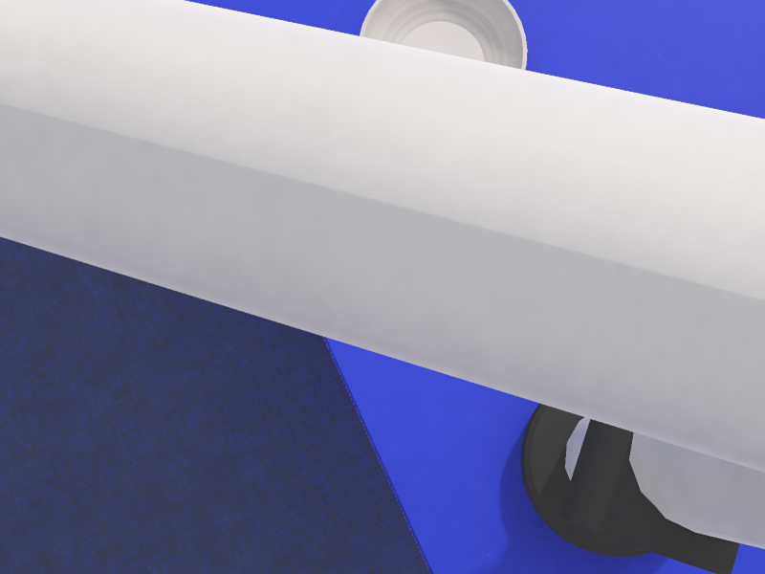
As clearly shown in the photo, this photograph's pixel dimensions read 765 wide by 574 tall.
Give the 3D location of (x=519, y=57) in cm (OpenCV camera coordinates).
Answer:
(10.4, -17.4, 97.8)

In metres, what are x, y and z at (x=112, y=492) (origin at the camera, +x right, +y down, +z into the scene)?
(-0.397, 0.301, 1.892)

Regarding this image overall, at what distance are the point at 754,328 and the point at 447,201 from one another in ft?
0.24

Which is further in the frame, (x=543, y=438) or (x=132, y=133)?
(x=543, y=438)

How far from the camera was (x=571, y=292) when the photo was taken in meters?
0.29

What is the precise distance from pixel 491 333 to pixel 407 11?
735 mm

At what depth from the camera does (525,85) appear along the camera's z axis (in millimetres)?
311

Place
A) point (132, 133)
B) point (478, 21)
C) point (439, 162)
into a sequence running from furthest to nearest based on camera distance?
1. point (478, 21)
2. point (132, 133)
3. point (439, 162)

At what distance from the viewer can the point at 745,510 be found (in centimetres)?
59.7

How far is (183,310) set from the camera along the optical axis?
193.3 cm

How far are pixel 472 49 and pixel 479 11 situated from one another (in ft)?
0.10

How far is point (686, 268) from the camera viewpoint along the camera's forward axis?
0.901 feet

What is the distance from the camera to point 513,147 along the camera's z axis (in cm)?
29.5

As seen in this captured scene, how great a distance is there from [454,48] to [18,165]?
2.277 ft

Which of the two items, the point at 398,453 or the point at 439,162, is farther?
the point at 398,453

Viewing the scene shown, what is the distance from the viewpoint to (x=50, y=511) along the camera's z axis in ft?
6.19

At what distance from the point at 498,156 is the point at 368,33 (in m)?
0.71

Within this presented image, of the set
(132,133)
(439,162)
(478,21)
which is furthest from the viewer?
(478,21)

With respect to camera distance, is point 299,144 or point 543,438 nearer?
point 299,144

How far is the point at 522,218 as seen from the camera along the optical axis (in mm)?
289

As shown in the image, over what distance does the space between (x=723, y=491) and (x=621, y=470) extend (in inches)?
4.63

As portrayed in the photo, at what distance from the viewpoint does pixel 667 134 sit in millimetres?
290

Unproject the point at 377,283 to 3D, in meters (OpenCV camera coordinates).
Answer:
(-0.001, -0.001, 0.308)
